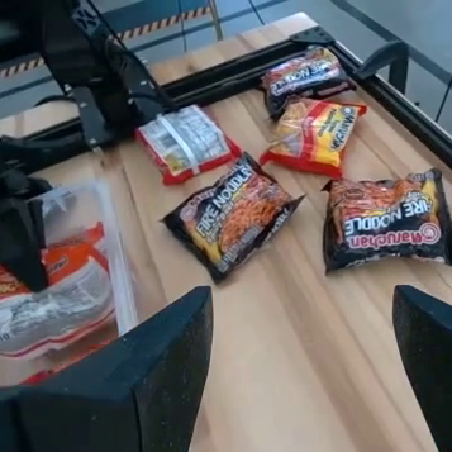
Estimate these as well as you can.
the orange-and-white Maruchan packet @ x=25, y=323 depth along approach from fingertips (mm):
196
sideways alignment to the orange-and-white Maruchan packet @ x=25, y=323 (mm; use signs: + is right):
-214
EE vertical move in image to aim at the orange-and-white Maruchan packet @ x=25, y=323:
down
